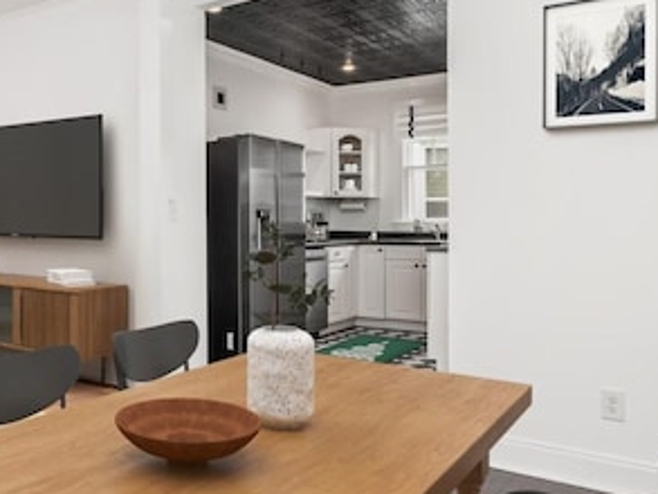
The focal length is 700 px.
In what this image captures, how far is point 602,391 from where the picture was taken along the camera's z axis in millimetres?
3207

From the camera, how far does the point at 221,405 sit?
145cm

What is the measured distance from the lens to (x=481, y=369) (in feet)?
11.3

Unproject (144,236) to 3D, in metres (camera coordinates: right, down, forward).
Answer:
(-1.13, -0.06, 4.14)

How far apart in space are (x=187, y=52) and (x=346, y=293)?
3.76 meters

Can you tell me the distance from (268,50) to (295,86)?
108 cm

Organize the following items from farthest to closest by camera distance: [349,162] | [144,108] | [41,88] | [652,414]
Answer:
[349,162], [41,88], [144,108], [652,414]

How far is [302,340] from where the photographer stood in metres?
1.53

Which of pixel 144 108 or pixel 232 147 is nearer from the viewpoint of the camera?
pixel 144 108

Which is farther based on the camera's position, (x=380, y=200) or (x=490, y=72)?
(x=380, y=200)

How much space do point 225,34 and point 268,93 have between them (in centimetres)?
125

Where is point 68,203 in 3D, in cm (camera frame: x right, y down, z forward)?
(-190, -32, 485)

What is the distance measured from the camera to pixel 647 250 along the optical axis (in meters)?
3.11

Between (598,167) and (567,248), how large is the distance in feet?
1.21

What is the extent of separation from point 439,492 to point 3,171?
488cm

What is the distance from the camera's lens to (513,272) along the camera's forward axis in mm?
3368

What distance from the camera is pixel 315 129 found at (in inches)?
313

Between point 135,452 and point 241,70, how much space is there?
5.70 metres

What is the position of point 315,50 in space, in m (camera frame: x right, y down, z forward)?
(-0.15, -1.86, 6.53)

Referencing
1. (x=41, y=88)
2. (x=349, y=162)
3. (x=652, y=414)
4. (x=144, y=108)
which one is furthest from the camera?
(x=349, y=162)

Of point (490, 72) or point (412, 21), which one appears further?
point (412, 21)

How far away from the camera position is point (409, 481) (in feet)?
4.17

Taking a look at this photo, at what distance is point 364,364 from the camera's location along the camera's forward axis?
86.5 inches
